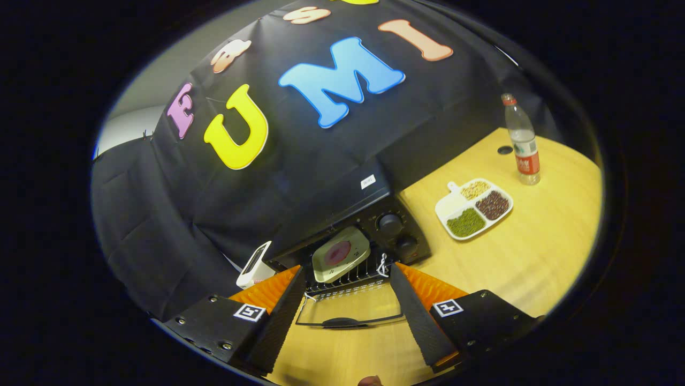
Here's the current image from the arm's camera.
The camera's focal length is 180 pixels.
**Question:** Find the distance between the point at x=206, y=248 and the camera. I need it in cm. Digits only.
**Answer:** 102.3

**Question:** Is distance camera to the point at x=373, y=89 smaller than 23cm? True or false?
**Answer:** False.

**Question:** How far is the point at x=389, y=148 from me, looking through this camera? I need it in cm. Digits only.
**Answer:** 57.8

